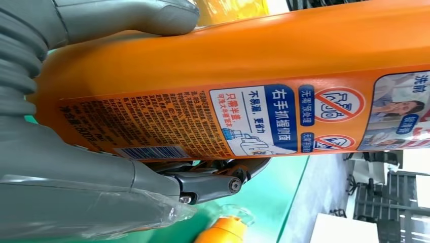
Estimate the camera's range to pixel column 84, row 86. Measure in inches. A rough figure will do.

Somewhere near 4 inches.

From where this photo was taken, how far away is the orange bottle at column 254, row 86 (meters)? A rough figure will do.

I'd estimate 0.09 meters.

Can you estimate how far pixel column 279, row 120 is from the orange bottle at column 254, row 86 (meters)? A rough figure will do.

Close to 0.02 meters.

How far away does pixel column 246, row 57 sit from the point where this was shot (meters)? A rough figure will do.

I'd say 0.09 meters.

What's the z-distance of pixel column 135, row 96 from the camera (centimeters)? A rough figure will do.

Its depth is about 10 centimeters.

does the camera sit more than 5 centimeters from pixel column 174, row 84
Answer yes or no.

yes

